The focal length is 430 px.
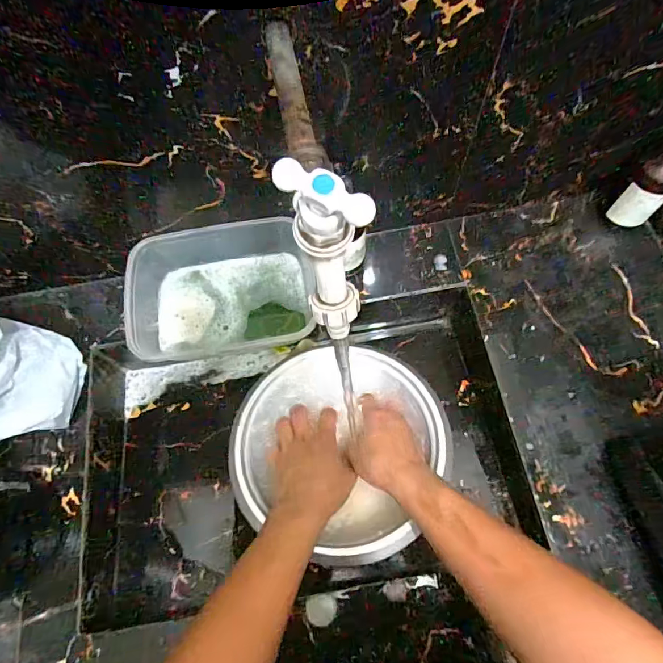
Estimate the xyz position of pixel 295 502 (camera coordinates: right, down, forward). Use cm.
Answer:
(-3.6, 17.0, 42.5)

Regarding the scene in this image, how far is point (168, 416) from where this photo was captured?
0.67m

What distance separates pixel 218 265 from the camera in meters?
0.61

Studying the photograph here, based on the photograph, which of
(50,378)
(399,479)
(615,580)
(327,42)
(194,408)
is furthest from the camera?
(194,408)

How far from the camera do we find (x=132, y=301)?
21.02 inches

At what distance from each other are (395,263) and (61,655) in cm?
61.8

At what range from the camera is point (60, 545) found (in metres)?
0.51

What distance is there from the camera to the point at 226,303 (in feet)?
1.95

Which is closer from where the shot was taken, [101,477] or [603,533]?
[603,533]

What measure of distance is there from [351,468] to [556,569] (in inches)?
9.02

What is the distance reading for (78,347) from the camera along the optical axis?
0.57m

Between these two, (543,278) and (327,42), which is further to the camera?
(543,278)

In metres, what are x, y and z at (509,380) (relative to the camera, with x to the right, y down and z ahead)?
(0.229, 0.063, 0.551)

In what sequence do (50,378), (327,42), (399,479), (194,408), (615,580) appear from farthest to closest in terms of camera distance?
(194,408)
(50,378)
(615,580)
(399,479)
(327,42)

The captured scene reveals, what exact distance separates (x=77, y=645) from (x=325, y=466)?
1.102 ft

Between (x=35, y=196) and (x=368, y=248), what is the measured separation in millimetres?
463

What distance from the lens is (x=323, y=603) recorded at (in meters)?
0.47

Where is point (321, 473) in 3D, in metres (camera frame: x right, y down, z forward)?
(-0.011, 0.156, 0.469)

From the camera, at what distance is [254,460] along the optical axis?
1.680 feet

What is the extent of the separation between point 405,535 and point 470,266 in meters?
0.36

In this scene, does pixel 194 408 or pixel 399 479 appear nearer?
pixel 399 479

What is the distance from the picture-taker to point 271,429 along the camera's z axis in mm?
532

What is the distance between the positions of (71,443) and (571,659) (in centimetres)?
56.5
